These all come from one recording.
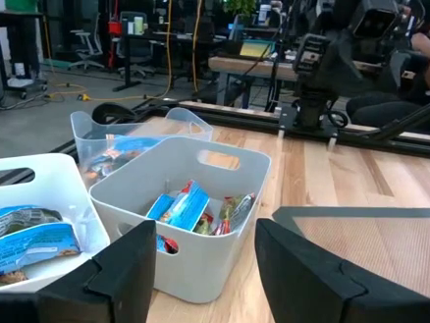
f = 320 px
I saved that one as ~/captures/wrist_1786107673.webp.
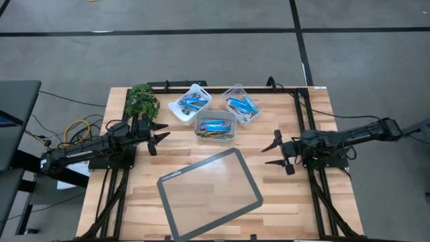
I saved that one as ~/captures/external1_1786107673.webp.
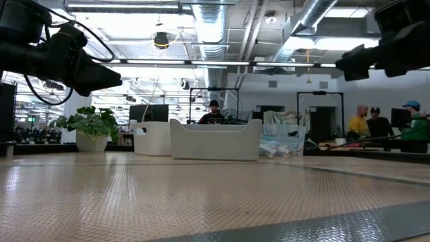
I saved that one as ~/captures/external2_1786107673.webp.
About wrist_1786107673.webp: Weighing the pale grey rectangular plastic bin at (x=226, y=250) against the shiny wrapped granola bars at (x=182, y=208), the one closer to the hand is the pale grey rectangular plastic bin.
